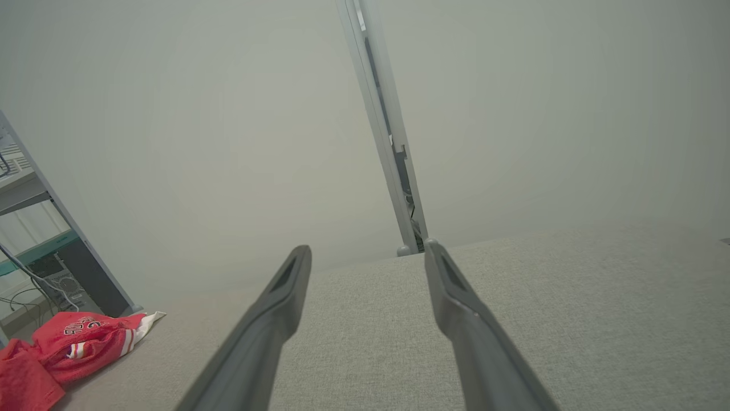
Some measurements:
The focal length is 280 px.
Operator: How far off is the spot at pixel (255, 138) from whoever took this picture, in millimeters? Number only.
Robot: 701
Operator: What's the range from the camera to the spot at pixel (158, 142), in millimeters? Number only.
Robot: 724
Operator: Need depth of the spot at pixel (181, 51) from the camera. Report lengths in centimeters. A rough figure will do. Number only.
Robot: 64
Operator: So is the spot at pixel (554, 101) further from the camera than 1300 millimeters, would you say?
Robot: no
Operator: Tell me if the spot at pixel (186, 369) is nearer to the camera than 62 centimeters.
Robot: yes
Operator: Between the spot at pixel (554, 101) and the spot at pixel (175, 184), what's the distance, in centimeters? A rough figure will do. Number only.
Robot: 96
